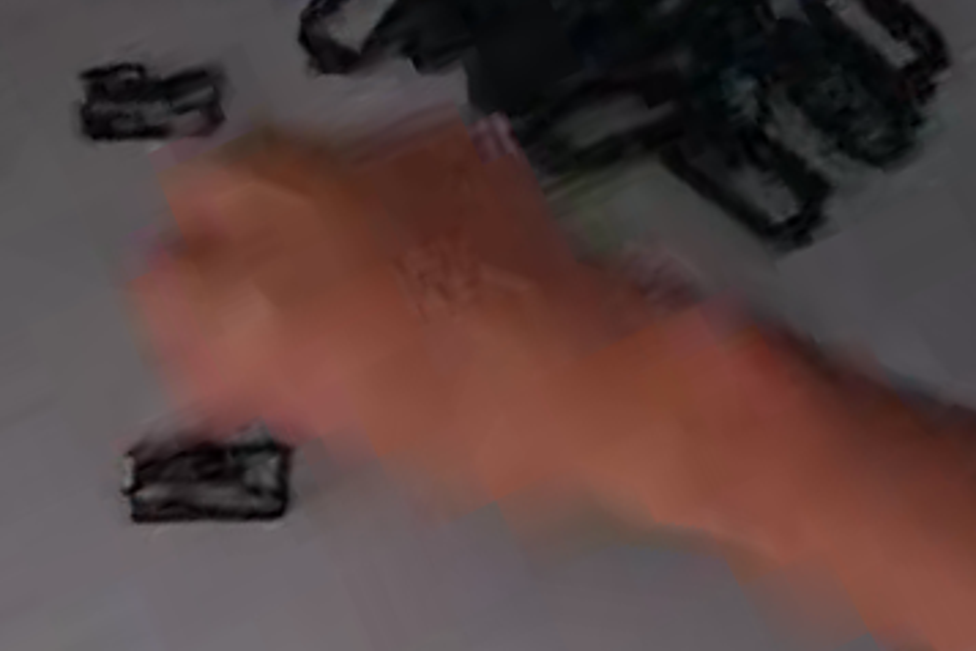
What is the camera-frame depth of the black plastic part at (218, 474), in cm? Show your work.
Edge pixels: (122, 488), (291, 487)
Real size parallel to the image plane: about 4.1 cm
Size in pixels = sqrt((291 - 122)^2 + (488 - 487)^2) = 169 px
Focal length: about 1670 px
Depth = focal length * real size / size in pixels = 1670 * 4.1 / 169 = 40.5 cm
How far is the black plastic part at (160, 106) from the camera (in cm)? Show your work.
Edge pixels: (79, 104), (223, 104)
Real size parallel to the image plane: about 4.1 cm
Size in pixels = 223 - 79 = 144 px
Depth = focal length * real size / size in pixels = 1670 * 4.1 / 144 = 47.5 cm
